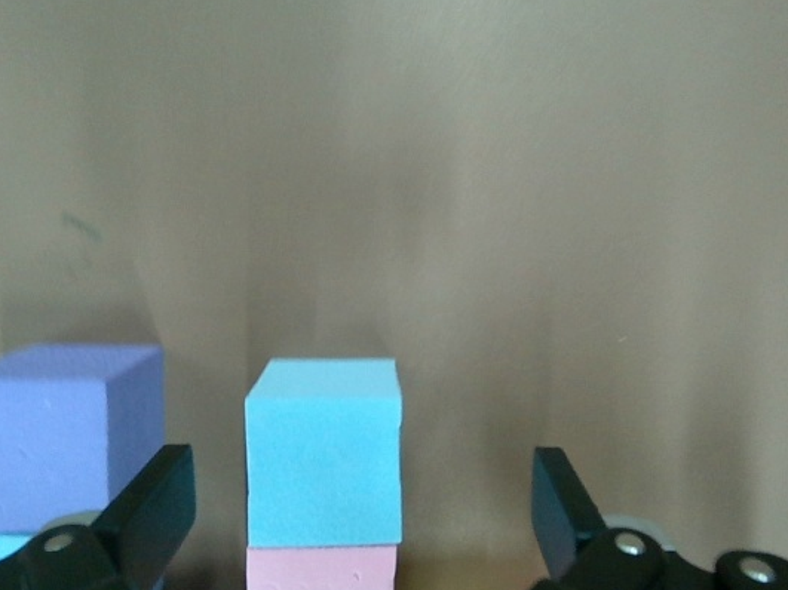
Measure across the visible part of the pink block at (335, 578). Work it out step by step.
Actual span ≈ 5.6 cm
Opposite edges: (248, 578), (394, 578)
Span in pixels = 394 − 248 = 146 px
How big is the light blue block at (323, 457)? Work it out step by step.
Actual span ≈ 7.8 cm
Opposite edges: (323, 360), (323, 546)
Span in pixels = 546 − 360 = 186 px
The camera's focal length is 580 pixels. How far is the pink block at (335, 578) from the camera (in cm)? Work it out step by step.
Depth = focal length × actual span ÷ span in pixels = 580 × 5.6 ÷ 146 = 22.2 cm
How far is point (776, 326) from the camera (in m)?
0.287
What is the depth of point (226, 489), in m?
0.278
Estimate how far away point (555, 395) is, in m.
0.284
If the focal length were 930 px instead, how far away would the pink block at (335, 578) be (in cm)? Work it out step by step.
Depth = focal length × actual span ÷ span in pixels = 930 × 5.6 ÷ 146 = 35.7 cm
